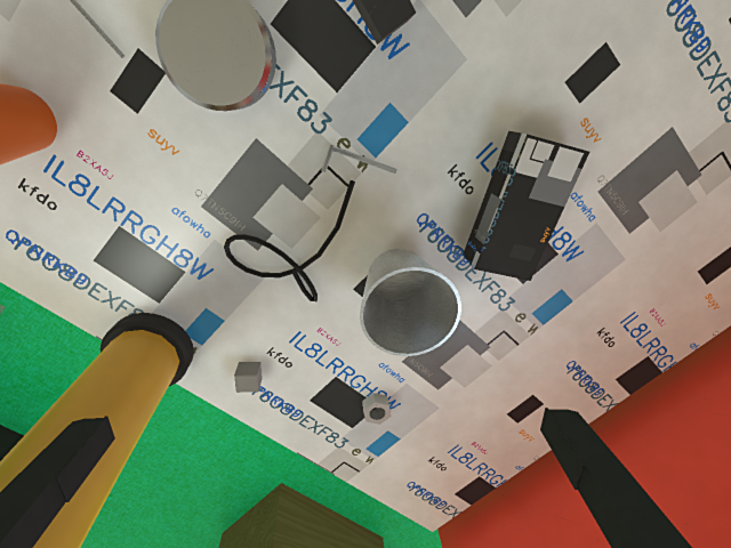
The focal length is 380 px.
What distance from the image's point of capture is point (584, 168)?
38.3 cm

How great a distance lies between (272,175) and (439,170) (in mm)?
160

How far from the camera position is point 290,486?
1589 mm

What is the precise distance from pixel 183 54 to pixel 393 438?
48.2cm

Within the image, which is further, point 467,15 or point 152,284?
point 152,284

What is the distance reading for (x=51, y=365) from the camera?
126.6cm

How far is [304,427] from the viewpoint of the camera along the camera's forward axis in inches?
19.57

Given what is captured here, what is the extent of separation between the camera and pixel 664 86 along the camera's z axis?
0.36m

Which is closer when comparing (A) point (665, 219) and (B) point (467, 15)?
(B) point (467, 15)

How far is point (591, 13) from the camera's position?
12.91 inches

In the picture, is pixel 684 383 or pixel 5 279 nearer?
pixel 5 279

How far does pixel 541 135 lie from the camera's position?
1.204ft

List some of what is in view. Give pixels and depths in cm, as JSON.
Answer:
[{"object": "hex key", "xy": [353, 156], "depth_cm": 35.8}, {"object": "box", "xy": [522, 204], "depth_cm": 35.3}, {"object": "block", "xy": [384, 16], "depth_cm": 28.6}, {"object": "cup", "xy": [408, 305], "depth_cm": 41.7}, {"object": "can", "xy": [216, 51], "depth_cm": 28.9}]

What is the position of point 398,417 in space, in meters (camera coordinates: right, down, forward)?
(0.042, 0.187, 0.502)

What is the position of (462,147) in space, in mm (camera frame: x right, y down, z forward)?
(92, -120, 366)

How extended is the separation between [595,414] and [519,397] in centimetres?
12.1

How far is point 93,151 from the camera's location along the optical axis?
343 millimetres

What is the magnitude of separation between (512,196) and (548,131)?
0.08 m
